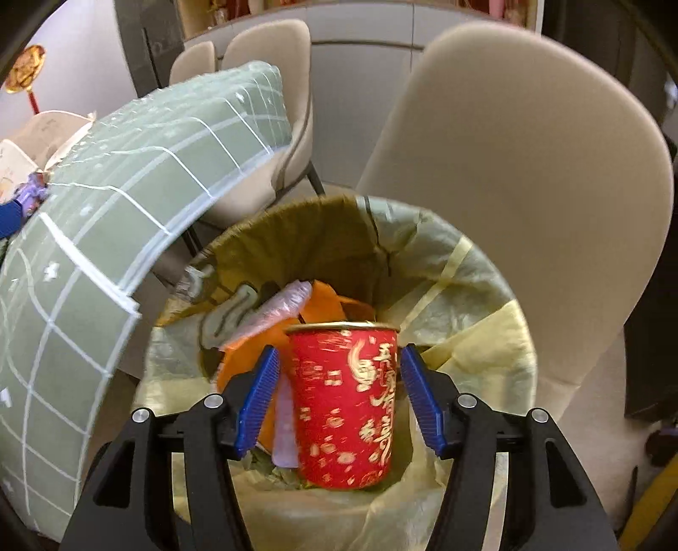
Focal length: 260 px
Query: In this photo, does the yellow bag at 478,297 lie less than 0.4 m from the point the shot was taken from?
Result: Yes.
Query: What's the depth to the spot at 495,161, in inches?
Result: It's roughly 9.3 in from the lens.
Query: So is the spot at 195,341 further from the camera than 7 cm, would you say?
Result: Yes.
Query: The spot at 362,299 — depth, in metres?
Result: Estimated at 0.208 m.
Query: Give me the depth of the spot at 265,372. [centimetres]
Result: 9.6 cm or so.
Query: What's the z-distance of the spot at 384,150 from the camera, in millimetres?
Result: It's roughly 324 mm from the lens.
